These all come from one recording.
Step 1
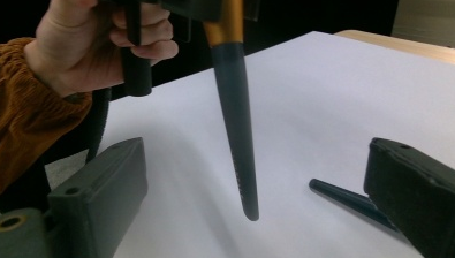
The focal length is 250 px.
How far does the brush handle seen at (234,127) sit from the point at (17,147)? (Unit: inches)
8.3 in
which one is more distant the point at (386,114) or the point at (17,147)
The point at (386,114)
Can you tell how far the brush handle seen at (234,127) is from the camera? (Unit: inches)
5.1 in
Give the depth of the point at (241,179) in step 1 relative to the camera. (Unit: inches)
5.5 in
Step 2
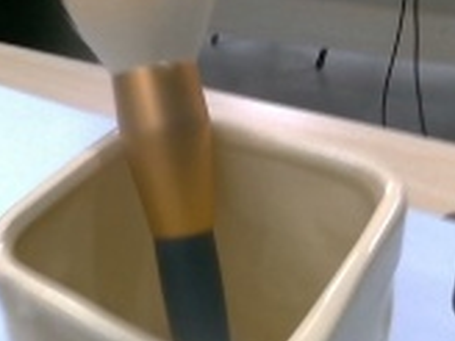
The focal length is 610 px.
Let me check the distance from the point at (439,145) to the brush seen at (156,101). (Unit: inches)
11.4 in
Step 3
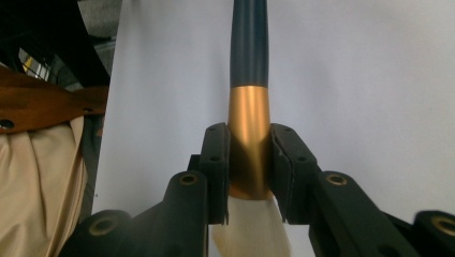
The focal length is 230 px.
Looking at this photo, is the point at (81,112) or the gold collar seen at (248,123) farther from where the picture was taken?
The point at (81,112)
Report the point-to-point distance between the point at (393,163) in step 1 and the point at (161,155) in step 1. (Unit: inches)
11.0 in
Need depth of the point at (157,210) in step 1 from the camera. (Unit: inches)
9.8 in
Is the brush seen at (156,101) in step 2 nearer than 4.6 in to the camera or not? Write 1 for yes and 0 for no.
0
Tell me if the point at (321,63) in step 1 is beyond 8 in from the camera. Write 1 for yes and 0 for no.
1
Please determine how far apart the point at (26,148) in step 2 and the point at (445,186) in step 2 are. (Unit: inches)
9.9 in
